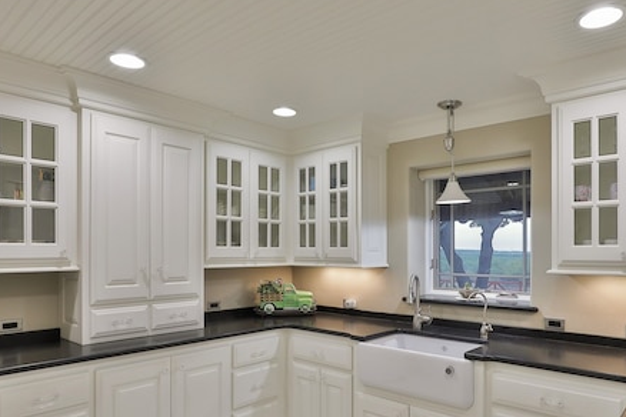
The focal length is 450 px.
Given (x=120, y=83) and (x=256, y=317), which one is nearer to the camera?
(x=120, y=83)

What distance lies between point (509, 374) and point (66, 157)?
2715 mm

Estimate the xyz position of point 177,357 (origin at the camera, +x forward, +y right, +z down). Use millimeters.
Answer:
(2798, -814, 920)

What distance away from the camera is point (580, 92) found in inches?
90.6

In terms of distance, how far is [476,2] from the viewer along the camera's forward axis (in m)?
1.81

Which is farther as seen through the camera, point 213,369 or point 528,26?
point 213,369

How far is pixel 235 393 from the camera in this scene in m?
3.03

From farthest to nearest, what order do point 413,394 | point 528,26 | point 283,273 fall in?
point 283,273 → point 413,394 → point 528,26

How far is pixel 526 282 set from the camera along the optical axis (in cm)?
297

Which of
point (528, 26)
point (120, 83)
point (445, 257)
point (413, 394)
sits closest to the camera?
point (528, 26)

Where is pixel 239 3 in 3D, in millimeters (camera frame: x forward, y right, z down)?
(1943, -286, -827)

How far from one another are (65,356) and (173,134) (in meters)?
1.50

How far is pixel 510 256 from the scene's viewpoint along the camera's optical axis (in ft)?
10.1

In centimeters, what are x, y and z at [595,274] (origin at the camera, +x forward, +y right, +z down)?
(227, 154, 36)

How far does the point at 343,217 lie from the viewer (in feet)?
11.5

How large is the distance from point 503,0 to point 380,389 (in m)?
2.16

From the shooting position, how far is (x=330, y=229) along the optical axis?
3.60m

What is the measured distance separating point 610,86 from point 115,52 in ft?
8.34

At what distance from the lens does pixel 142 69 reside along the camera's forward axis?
2.70 m

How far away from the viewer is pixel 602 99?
2.24 metres

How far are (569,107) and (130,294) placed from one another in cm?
279

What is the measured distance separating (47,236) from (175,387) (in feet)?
3.68

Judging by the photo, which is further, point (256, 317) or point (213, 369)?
point (256, 317)
